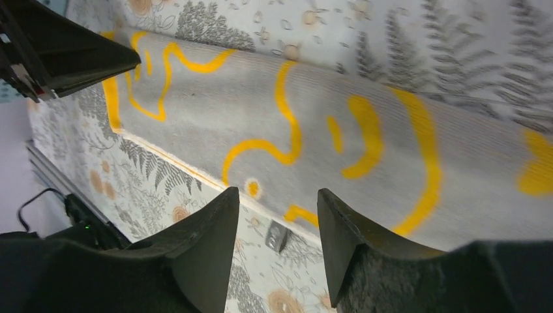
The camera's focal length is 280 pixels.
How deep is the grey tag relative to the fingertips, in the gripper's pointing direction? Answer in a sentence. Along the tool axis, the grey tag sits beyond the tool tip by 1.9 centimeters.
Within 4.2 centimeters, is the end effector aimed at the grey tag? No
